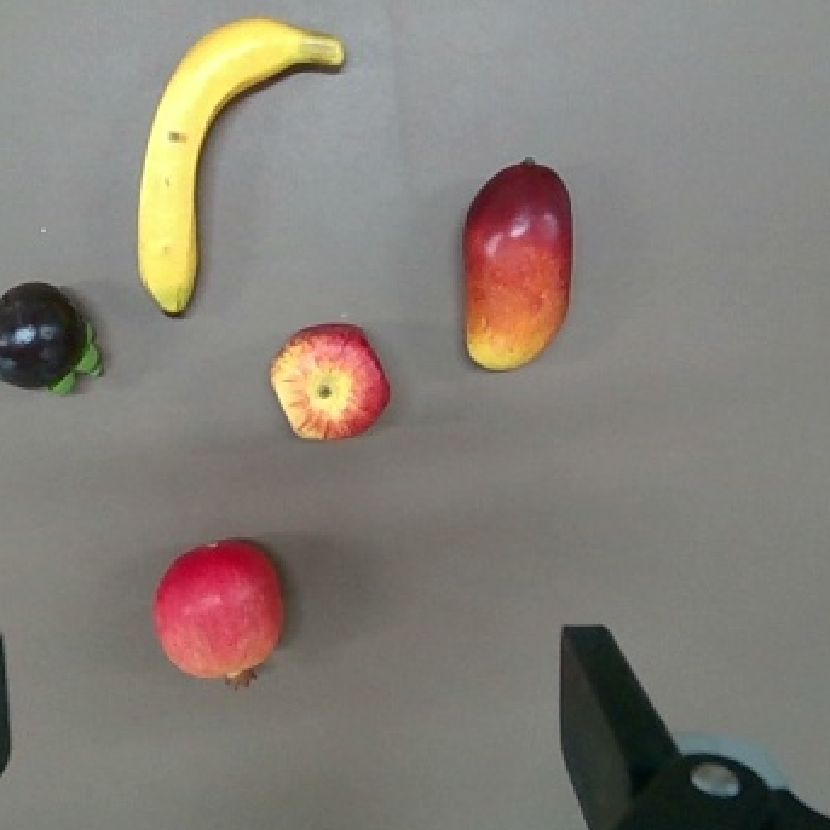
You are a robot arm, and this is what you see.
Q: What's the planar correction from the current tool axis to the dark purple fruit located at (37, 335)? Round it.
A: The horizontal and vertical correction to target the dark purple fruit located at (37, 335) is 17 cm to the left and 1 cm up.
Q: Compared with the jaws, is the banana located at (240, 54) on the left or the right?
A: From the hand's current position, the banana located at (240, 54) is to the left.
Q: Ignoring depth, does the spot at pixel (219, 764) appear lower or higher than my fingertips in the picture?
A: The spot at pixel (219, 764) is lower in the picture.
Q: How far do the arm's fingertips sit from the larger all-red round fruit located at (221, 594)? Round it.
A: Distance from the fingertips to the larger all-red round fruit located at (221, 594): 40 cm.
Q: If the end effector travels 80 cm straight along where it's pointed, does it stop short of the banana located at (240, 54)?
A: no
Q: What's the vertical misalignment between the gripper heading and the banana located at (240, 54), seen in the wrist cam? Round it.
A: In the end effector frame, the vertical misalignment between the approach axis and the banana located at (240, 54) is 17 cm up.
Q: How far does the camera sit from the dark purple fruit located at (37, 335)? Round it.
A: The camera sees the dark purple fruit located at (37, 335) at a depth of 53 cm.
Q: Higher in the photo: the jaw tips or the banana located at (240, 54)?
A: In the photo, the banana located at (240, 54) appears higher than the jaw tips.
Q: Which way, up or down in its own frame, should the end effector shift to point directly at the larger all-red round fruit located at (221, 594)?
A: In the tool frame, pointing straight at the larger all-red round fruit located at (221, 594) requires the gripper to move down.
